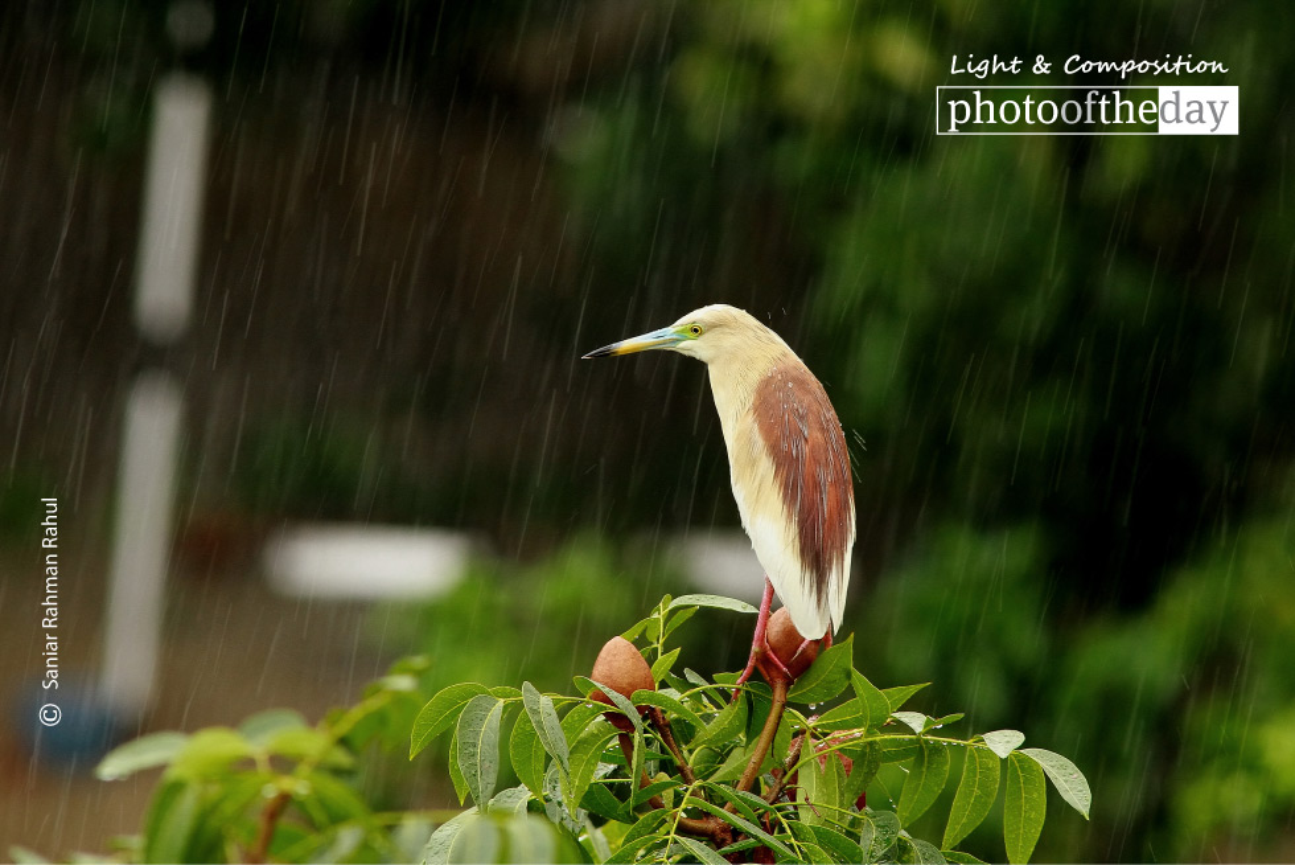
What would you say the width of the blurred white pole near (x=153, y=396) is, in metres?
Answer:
0.104 m
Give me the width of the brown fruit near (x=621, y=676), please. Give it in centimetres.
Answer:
4.1 cm
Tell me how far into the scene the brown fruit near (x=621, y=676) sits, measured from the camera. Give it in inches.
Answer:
47.6 in
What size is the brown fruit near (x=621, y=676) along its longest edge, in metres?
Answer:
0.062 m
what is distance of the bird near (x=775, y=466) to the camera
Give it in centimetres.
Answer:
132.4 cm
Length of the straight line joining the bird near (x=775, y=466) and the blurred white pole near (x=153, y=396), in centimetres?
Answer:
298.4 cm
